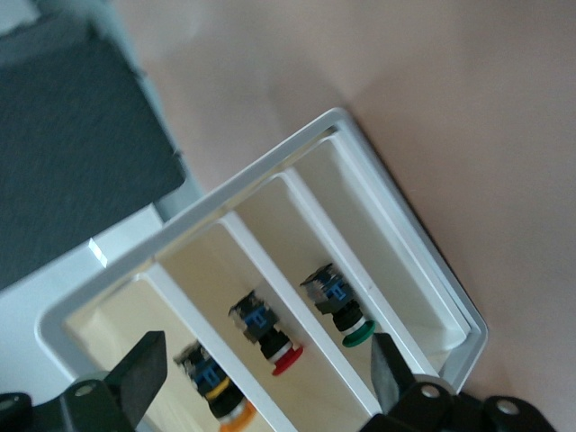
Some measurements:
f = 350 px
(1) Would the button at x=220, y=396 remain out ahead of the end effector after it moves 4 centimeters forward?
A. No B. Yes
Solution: B
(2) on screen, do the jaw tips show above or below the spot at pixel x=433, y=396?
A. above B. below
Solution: A
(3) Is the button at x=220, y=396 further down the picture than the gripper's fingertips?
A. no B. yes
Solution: B
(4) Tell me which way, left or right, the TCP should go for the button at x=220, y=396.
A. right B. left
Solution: B
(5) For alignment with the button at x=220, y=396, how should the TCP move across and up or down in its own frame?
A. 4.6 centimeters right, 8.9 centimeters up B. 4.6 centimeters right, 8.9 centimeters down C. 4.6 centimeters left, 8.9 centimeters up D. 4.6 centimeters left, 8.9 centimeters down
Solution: D
